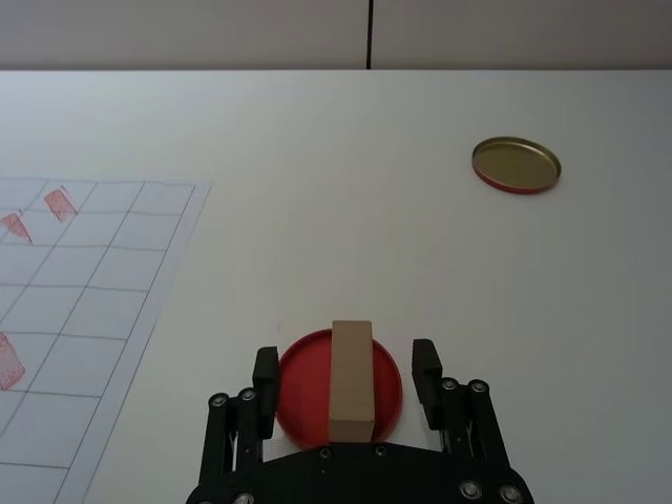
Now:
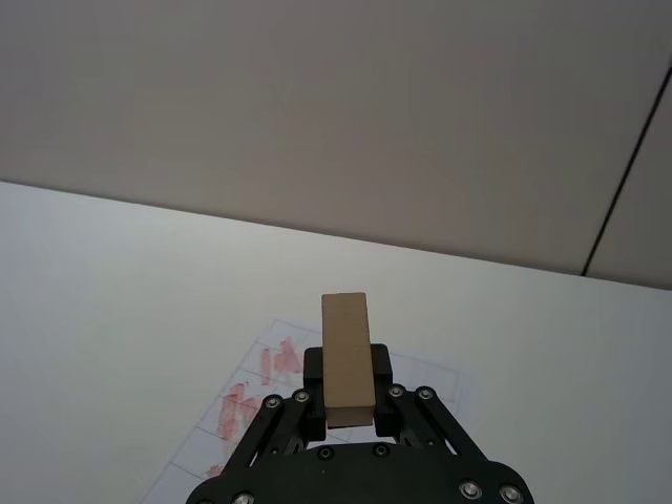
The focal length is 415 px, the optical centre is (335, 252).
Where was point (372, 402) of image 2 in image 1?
moved
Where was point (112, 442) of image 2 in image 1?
out of view
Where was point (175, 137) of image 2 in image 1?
out of view
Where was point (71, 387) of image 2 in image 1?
out of view
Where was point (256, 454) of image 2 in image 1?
on the gripper
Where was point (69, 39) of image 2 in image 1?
out of view
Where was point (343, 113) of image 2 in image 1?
out of view
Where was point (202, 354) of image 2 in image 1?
out of view
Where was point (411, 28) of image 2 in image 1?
out of view
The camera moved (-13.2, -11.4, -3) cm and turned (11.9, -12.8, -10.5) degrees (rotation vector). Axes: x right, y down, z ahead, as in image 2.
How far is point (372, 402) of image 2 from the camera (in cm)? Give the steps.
Match in image 1: it moved, so can't triangulate
Depth ≈ 14.6 cm
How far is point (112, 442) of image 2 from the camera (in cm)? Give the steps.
Match in image 1: out of view, so can't triangulate
Depth ≈ 33.7 cm
